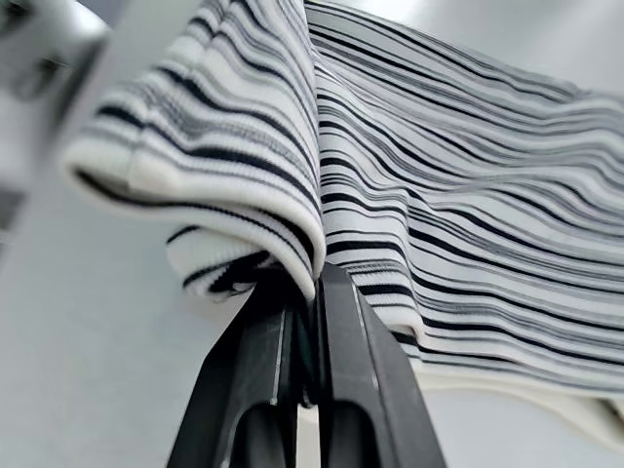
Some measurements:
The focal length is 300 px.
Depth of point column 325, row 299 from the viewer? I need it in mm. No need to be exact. 66 mm
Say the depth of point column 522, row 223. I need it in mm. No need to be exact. 174 mm
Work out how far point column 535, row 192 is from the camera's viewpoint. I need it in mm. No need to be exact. 183 mm
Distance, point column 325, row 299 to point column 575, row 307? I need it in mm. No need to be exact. 171 mm
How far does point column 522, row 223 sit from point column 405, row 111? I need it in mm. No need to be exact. 98 mm
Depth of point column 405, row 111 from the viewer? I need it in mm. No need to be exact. 188 mm
